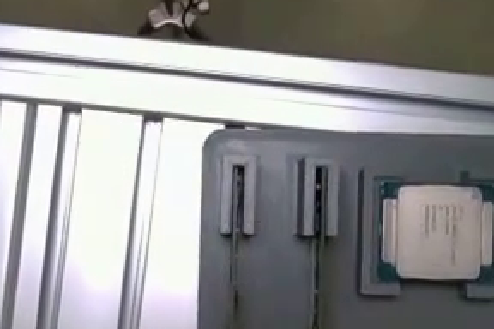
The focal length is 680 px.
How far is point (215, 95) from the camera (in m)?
0.325
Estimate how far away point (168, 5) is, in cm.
77.1
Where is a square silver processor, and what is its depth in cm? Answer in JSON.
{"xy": [438, 227], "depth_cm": 30.0}
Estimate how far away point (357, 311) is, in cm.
31.3
